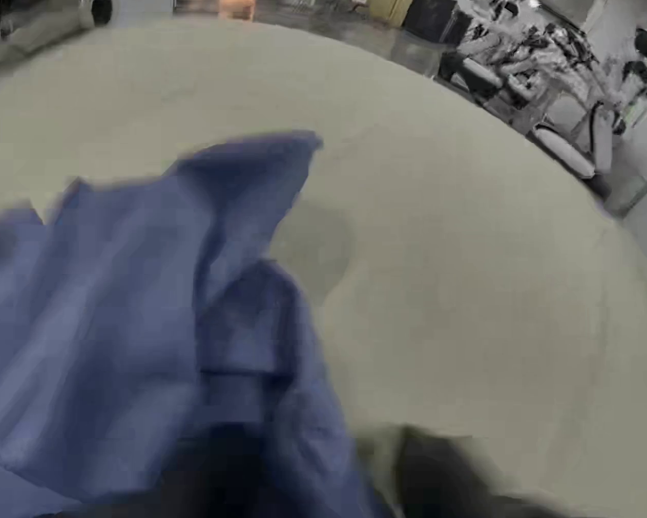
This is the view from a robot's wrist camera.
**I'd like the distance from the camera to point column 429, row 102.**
40.3 cm.

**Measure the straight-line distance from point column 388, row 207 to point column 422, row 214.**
2.8 cm.

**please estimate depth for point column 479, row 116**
46.6 cm.

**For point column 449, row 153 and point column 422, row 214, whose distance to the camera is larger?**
Point column 449, row 153.

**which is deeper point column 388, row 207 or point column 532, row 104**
Point column 532, row 104.

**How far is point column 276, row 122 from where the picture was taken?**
24.3 cm.

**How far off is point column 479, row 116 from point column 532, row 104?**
405.7 cm.

